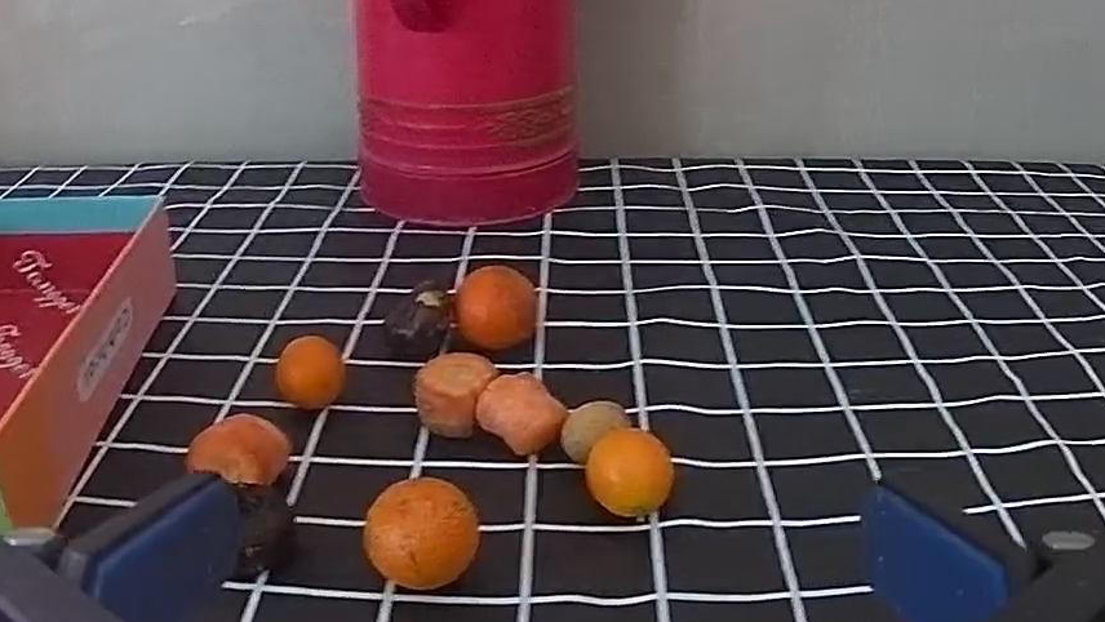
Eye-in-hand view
Scanning the photo from left to right, which object comes up first: the dark brown fruit @ (415,332) or the orange @ (629,471)? Answer: the dark brown fruit
To help someone find the dark brown fruit @ (415,332), should I tell them to look left of the orange @ (629,471) in the image? Answer: yes
